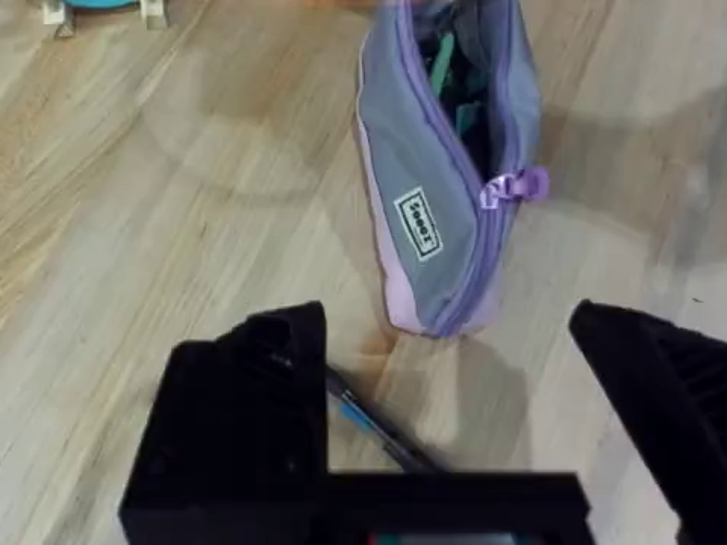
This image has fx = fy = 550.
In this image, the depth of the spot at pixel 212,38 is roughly 400 millimeters.
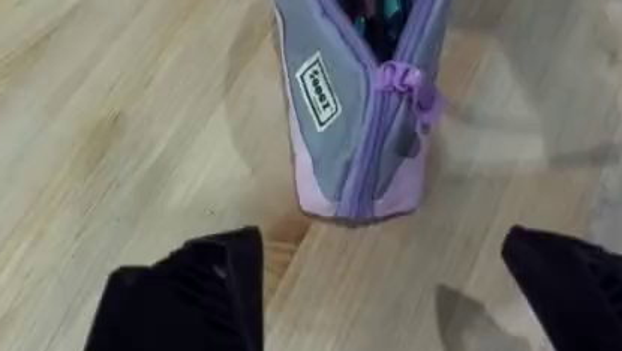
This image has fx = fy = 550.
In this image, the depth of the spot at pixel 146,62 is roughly 370 millimeters.
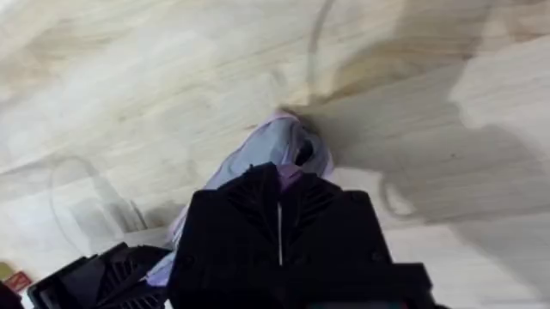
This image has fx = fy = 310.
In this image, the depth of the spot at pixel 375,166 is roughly 291 millimeters.
